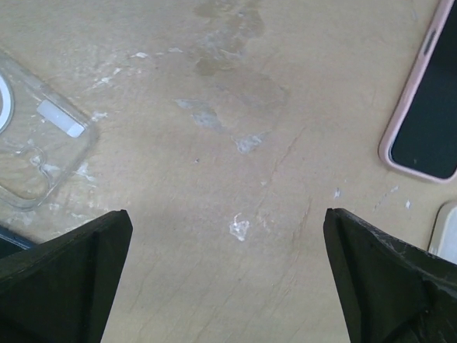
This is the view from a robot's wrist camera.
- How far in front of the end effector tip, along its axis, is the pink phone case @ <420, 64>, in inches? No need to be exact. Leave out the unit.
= 6
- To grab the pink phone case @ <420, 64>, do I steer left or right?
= right
